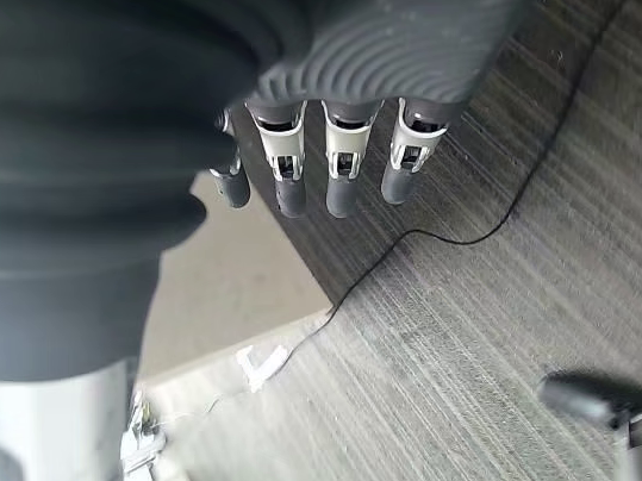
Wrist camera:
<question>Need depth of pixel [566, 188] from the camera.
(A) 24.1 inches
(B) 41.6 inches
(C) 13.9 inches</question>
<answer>A</answer>
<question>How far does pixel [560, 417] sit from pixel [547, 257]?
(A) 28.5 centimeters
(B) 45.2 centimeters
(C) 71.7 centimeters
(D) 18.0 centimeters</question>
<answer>A</answer>
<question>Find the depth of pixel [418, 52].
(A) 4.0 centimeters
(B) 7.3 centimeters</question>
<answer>B</answer>
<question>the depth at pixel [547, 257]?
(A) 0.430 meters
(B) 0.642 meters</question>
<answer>B</answer>
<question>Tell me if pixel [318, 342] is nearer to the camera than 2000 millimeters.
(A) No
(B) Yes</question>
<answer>B</answer>
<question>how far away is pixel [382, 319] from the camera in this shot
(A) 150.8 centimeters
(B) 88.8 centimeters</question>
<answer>B</answer>
